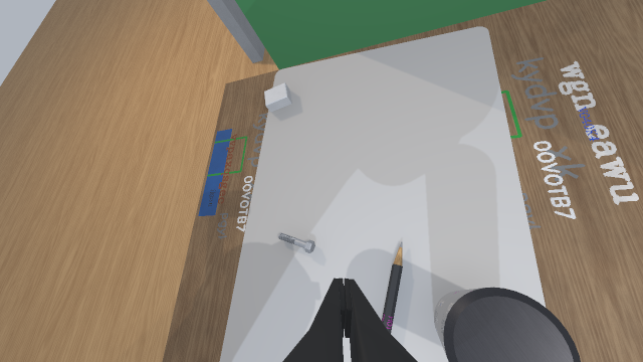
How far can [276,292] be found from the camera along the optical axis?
30.1 cm

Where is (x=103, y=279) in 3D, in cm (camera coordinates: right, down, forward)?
(-118.1, 53.2, 142.5)

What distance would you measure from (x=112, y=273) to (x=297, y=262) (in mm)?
1623

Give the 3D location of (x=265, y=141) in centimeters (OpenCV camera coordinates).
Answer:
(-8.4, -6.0, 39.5)

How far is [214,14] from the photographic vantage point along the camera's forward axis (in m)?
2.111

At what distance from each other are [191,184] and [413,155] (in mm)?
1437

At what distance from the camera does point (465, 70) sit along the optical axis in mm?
327

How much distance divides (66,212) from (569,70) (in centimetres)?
250.2

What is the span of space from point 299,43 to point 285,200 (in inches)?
18.81

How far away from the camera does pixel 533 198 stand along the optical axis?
252 mm

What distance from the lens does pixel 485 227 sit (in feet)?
0.839

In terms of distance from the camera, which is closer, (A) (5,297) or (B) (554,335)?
(B) (554,335)

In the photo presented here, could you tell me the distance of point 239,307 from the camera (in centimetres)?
31.0

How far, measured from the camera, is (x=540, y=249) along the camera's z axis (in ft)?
0.773

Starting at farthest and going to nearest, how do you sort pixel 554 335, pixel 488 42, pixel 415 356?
pixel 488 42 > pixel 415 356 > pixel 554 335

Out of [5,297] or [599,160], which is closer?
[599,160]

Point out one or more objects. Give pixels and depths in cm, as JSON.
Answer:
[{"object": "block", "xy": [277, 98], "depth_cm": 39.5}, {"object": "can", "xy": [500, 328], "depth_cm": 12.1}, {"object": "bolt", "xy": [298, 242], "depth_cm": 30.4}, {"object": "pencil", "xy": [393, 291], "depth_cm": 25.3}]

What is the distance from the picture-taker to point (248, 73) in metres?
1.676
